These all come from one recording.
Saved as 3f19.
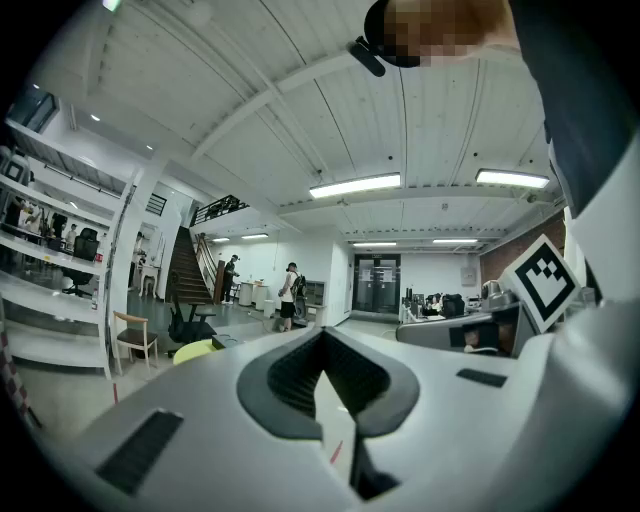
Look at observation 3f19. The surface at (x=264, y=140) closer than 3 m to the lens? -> Yep.
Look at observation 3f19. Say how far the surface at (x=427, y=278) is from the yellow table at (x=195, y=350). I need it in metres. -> 5.94 m.
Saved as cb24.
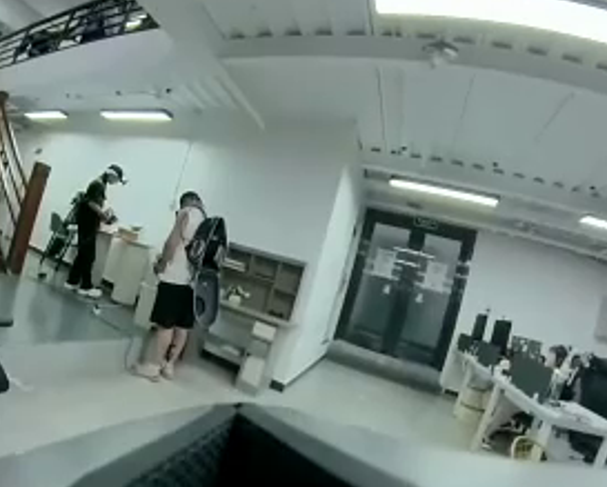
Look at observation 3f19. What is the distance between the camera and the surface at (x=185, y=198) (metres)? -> 5.04 m.
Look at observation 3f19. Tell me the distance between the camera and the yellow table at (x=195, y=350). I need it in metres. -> 0.66 m.
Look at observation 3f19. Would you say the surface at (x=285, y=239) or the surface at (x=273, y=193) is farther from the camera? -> The surface at (x=285, y=239).
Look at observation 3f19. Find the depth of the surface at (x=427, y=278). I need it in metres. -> 4.58 m.
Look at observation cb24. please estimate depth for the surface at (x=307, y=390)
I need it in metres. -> 3.33 m.
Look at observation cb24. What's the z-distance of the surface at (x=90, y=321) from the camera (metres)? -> 2.26 m.
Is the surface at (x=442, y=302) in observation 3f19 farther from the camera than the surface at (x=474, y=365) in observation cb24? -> Nope.
